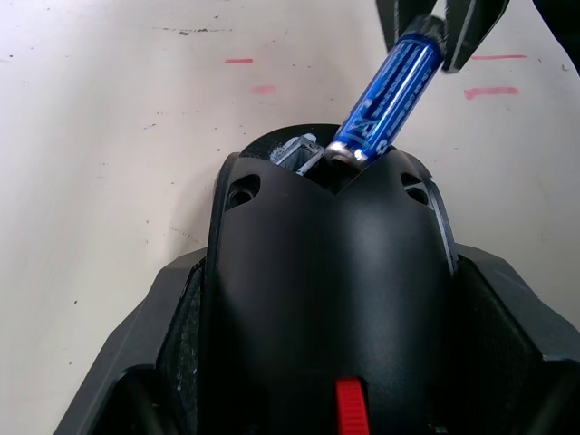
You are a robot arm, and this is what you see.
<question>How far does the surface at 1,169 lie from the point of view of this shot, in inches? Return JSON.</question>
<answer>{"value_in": 4.7}</answer>
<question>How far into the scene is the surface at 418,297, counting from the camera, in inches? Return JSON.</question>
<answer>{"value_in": 2.9}</answer>
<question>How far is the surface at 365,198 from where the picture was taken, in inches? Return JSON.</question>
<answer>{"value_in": 3.2}</answer>
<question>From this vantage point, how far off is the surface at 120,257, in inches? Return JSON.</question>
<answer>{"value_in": 4.1}</answer>
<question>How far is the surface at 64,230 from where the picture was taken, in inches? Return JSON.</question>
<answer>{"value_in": 4.3}</answer>
